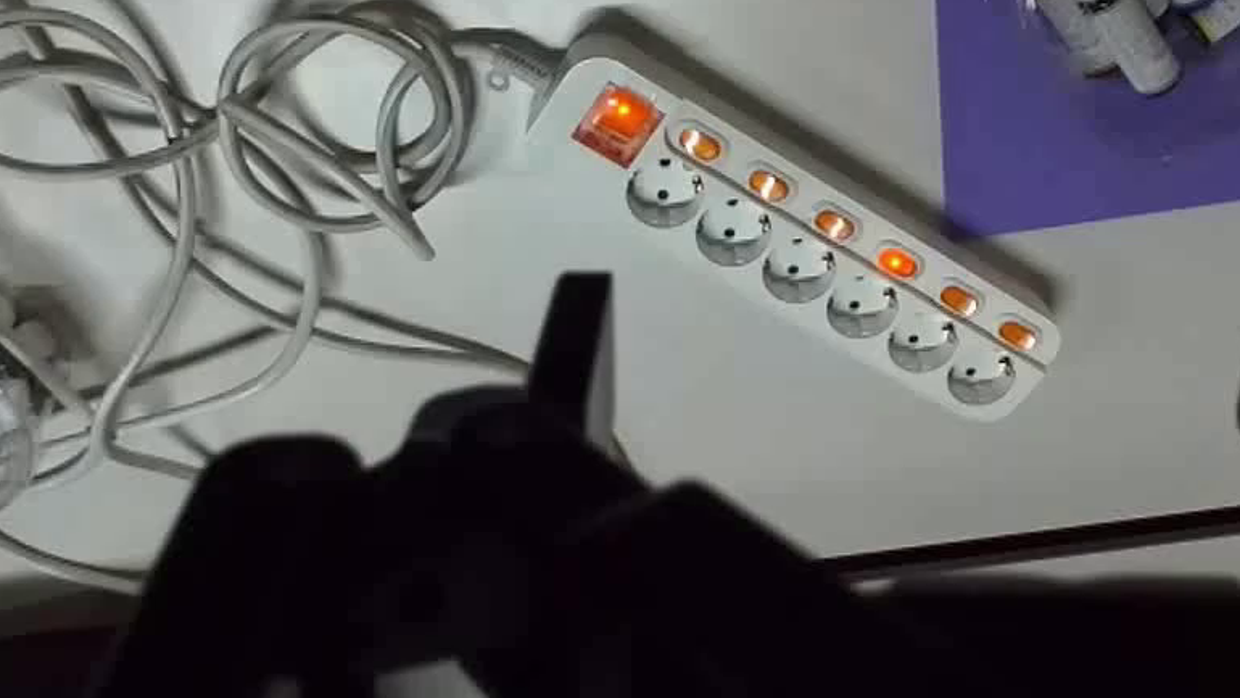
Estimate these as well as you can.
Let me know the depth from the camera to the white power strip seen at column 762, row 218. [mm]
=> Roughly 613 mm.
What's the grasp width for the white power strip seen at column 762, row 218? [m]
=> Roughly 0.084 m.
